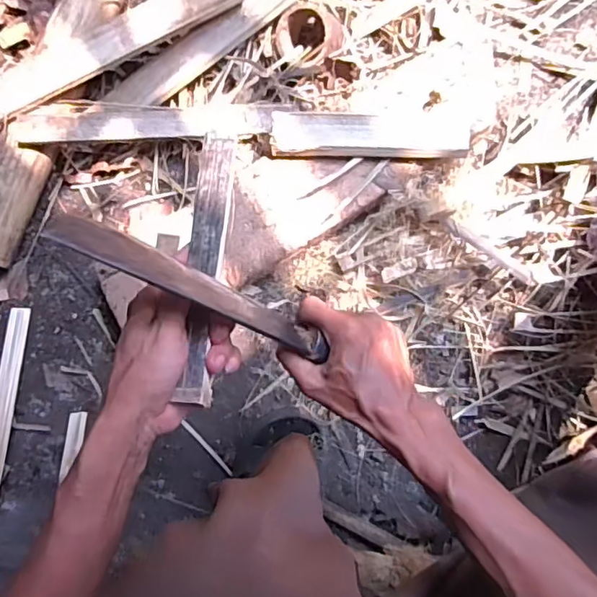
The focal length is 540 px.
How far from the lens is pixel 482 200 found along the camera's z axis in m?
0.654

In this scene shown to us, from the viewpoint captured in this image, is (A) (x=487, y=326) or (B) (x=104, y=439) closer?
(B) (x=104, y=439)

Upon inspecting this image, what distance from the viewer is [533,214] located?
667mm

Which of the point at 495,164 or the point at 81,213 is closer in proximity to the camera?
the point at 495,164

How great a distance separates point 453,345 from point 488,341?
0.141 ft

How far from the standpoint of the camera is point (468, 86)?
2.104 ft

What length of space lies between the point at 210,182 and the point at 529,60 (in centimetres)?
48.7

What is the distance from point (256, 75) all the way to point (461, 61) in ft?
0.818

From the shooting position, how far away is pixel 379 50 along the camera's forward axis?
0.708 metres

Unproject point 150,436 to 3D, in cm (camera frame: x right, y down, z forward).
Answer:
(-10.8, 10.1, 39.7)

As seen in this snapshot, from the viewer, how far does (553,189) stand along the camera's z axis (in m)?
0.655

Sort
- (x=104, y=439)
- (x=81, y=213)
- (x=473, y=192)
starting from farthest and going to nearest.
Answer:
1. (x=81, y=213)
2. (x=473, y=192)
3. (x=104, y=439)

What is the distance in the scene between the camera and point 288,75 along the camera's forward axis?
687 mm

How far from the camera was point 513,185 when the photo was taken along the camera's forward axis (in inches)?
26.65

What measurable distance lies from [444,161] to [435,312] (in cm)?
18.3

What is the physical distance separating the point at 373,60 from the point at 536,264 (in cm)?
33.4

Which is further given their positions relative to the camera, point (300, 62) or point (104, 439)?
point (300, 62)

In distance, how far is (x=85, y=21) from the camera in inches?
26.92

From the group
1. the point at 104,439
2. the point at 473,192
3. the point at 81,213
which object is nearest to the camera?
the point at 104,439

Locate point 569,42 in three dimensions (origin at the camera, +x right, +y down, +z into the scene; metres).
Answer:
(0.343, -0.323, 0.688)

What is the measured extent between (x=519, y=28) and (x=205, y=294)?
57.9 centimetres

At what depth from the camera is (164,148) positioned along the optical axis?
723 millimetres

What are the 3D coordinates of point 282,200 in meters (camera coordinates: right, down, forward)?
(-0.020, -0.120, 0.663)
